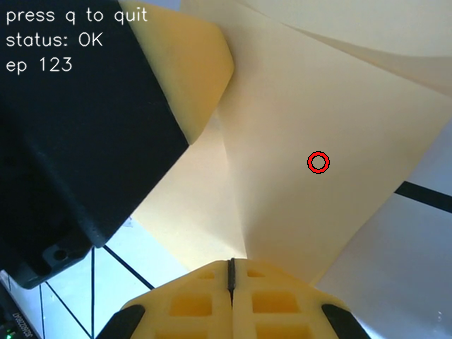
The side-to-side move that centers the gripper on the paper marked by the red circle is 2.6 centimeters to the right.
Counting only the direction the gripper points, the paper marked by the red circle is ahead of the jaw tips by 0.9 centimeters.
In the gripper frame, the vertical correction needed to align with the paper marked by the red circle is 3.7 centimeters up.
